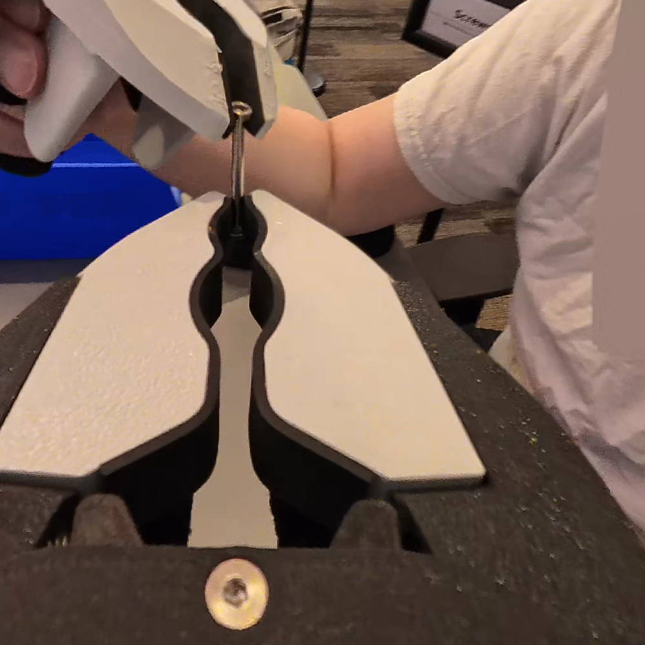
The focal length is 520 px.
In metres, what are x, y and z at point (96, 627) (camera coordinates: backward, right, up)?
(-0.050, -0.021, -0.027)

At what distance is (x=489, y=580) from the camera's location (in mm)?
64

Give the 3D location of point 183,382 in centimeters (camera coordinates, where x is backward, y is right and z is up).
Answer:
(-7.6, -2.1, -0.8)

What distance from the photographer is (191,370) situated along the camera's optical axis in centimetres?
7.8

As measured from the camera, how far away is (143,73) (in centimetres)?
9.9

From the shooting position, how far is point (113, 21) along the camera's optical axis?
3.78 inches

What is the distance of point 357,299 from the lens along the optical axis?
95 mm

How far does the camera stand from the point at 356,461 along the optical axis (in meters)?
0.071

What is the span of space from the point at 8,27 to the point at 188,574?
0.452 feet

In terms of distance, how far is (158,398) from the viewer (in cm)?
7.3

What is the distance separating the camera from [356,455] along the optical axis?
0.072 metres

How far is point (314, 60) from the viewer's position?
7.820ft

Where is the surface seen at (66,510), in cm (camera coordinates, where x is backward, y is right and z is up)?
(-6.1, -3.0, -2.1)
